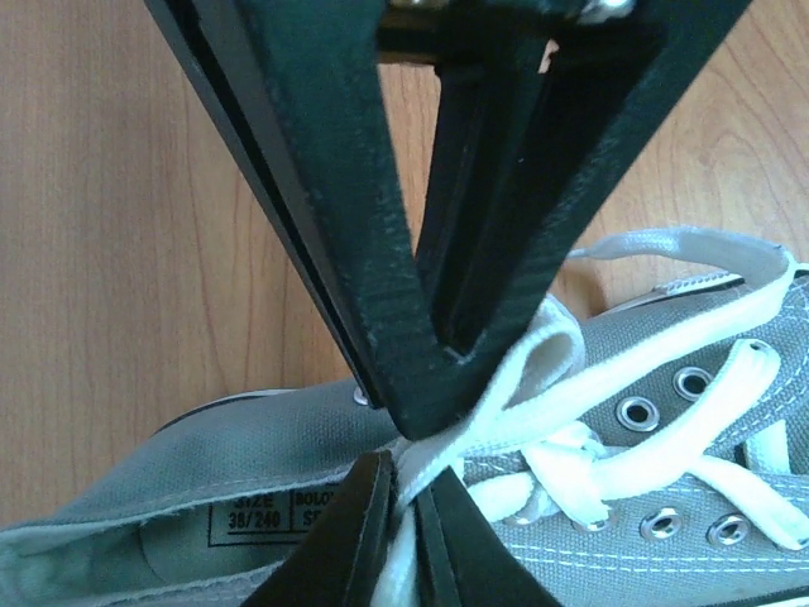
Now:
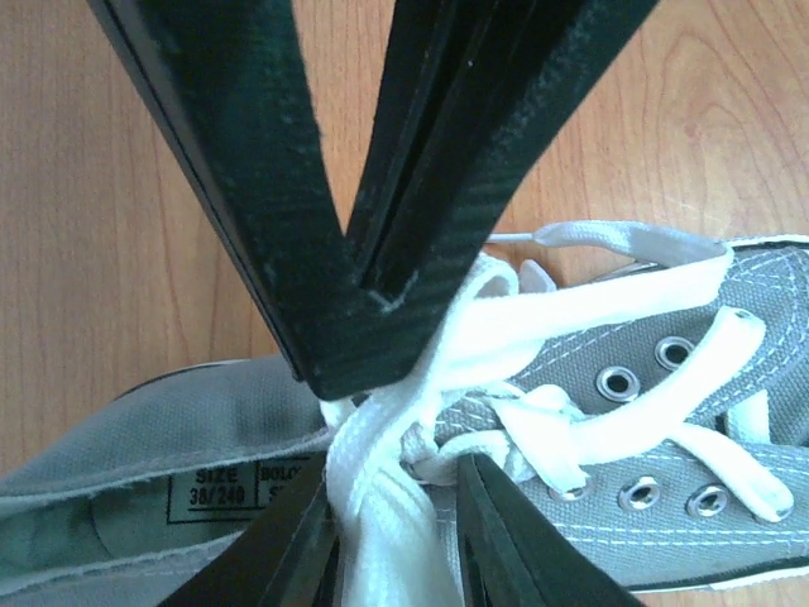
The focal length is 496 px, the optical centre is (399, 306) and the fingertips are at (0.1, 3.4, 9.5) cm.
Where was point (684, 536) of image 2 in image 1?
[706, 564]
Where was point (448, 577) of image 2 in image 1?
out of view
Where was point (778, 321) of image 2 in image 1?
[794, 352]
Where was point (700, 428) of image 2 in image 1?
[720, 460]
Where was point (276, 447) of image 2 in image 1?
[311, 476]
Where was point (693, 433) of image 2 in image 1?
[712, 466]
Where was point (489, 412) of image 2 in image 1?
[515, 453]
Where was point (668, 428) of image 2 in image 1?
[687, 462]
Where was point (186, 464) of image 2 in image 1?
[228, 493]
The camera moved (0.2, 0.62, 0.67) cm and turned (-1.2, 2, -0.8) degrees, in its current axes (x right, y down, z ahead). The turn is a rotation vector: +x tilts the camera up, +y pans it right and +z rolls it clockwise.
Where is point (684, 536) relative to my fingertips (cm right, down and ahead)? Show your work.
Same point in image 1: (706, 564)
Lens distortion: small
Without the rotation = (706, 564) rotated by (1.2, -2, 0.8) degrees = (676, 550)
Shift in y = 550 - 536 = 14 px
Pixels from centre = 550 - 306 = 244 px
Depth = (focal length × move down - pixels from centre × move ahead) / shift = (496 × 0.62 - 244 × 0.67) / 14 = (307.52 - 163.48) / 14 = 144.04 / 14 = 10.3 cm
Right of the camera = (x - centre x) × depth / focal length = (684 - 399) × 10.3 / 496 = 5.9 cm
Down from the camera = (y - centre y) × depth / focal length = (536 - 306) × 10.3 / 496 = 4.8 cm
From the fingertips = (right, down, depth) - fingertips = (5.9, 4.8, 10.3) - (0.1, 3.4, 9.5) = (5.8, 1.4, 0.8) cm
If I closed now, would that point be between the fingertips? no
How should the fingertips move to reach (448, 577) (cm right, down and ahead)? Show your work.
Same point in image 1: out of view, so can't triangulate
Depth by eye ≈ 8.5 cm
Right of the camera = (x - centre x) × depth / focal length = (448 - 399) × 8.5 / 496 = 0.8 cm
Down from the camera = (y - centre y) × depth / focal length = (577 - 306) × 8.5 / 496 = 4.6 cm
From the fingertips = (right, down, depth) - fingertips = (0.8, 4.6, 8.5) - (0.1, 3.4, 9.5) = (0.7, 1.2, -1.0) cm
If I closed now, would that point be between the fingertips? yes
